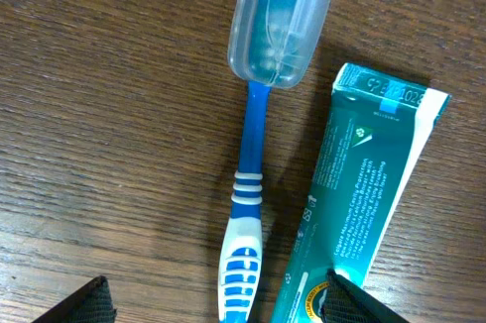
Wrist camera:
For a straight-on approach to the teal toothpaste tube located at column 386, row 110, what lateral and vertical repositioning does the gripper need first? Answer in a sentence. Go 4.7 centimetres right and 5.0 centimetres up.
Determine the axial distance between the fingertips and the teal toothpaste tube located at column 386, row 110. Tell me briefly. About 1.8 centimetres.
